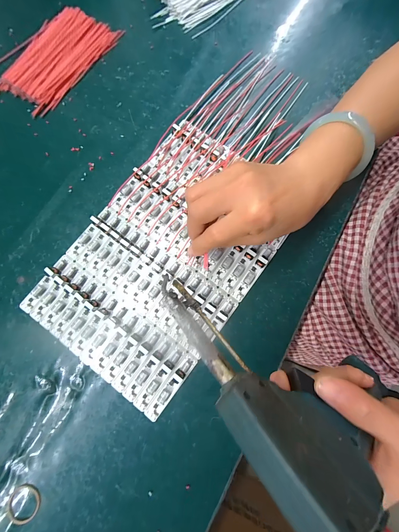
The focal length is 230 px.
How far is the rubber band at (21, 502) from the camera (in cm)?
22.8
